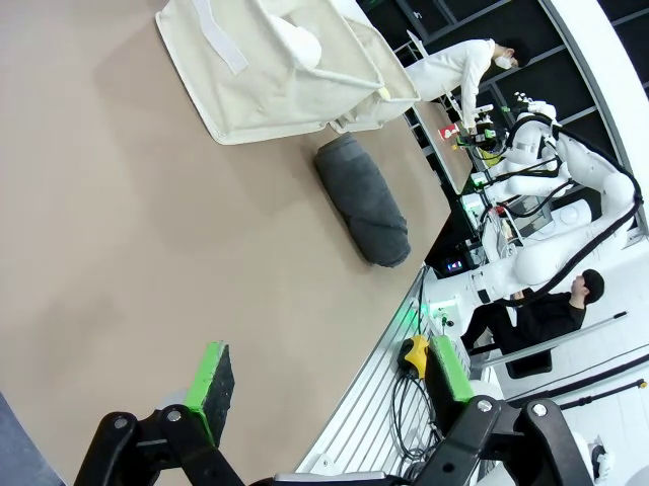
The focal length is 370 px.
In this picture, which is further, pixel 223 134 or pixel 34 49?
pixel 223 134

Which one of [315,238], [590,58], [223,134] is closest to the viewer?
[223,134]

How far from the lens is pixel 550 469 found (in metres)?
0.068

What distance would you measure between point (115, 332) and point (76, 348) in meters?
0.034

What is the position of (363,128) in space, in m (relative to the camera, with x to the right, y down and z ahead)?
(0.085, -0.257, 0.751)

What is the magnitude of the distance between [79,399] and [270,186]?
32.2 cm

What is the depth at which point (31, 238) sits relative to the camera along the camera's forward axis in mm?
202

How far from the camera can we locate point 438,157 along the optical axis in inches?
78.86

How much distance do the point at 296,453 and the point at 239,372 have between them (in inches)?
4.03

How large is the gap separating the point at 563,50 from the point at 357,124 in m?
3.795

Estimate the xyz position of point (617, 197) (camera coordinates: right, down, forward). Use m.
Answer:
(0.766, -0.133, 0.737)

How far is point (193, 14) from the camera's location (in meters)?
0.347

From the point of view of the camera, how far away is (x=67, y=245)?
0.737 ft

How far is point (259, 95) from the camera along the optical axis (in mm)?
357

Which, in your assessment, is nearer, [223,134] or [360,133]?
[223,134]

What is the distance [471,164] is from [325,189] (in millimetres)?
2616

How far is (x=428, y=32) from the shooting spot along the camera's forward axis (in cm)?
335.5

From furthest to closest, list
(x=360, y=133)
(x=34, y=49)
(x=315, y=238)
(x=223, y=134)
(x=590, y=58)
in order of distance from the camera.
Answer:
(x=590, y=58), (x=360, y=133), (x=315, y=238), (x=223, y=134), (x=34, y=49)

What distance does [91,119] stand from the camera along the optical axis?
10.62 inches

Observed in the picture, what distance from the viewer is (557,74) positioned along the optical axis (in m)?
3.068

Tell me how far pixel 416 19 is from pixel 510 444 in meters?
4.159

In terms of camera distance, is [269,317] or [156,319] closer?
[156,319]

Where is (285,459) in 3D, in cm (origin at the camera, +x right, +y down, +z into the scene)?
(-3.6, 19.9, 30.8)
